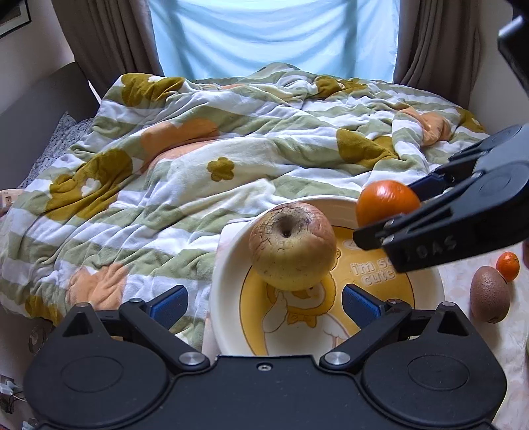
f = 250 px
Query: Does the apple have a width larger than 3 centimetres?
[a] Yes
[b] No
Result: [a] Yes
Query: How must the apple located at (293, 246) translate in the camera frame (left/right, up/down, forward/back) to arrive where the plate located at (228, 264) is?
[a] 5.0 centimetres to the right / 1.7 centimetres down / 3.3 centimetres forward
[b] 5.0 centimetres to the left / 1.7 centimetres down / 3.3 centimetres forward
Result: [b] 5.0 centimetres to the left / 1.7 centimetres down / 3.3 centimetres forward
